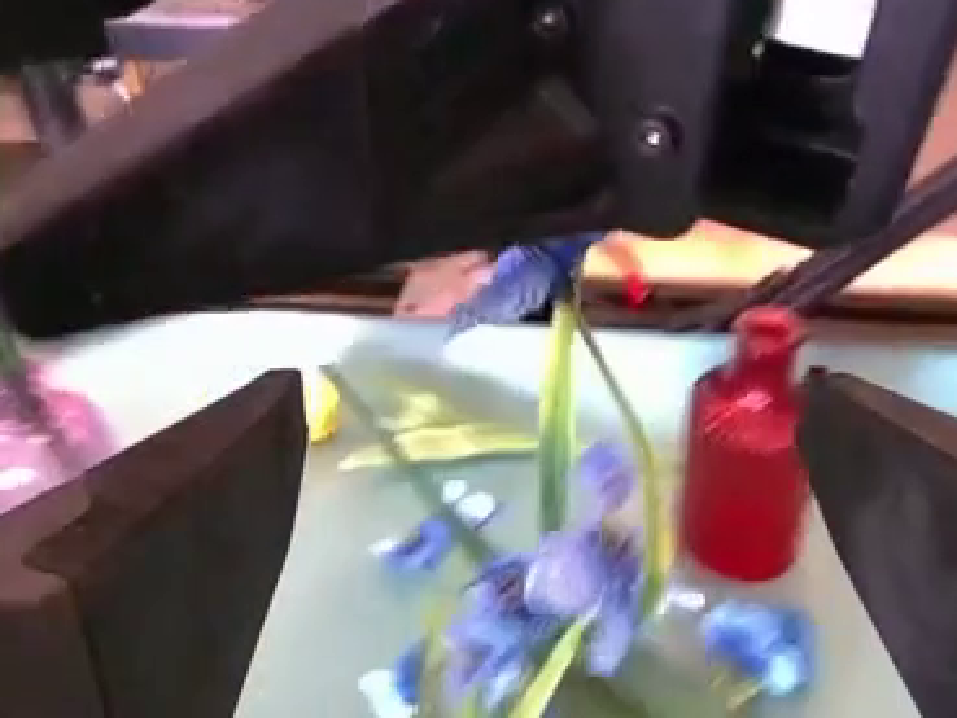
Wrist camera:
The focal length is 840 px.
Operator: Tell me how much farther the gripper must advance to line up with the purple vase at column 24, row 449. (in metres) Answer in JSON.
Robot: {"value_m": 0.201}
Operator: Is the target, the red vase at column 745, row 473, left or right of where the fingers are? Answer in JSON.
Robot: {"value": "right"}
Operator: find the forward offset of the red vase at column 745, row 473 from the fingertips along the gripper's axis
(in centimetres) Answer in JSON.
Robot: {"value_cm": 21.6}
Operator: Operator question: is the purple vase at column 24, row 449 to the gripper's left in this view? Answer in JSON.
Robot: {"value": true}
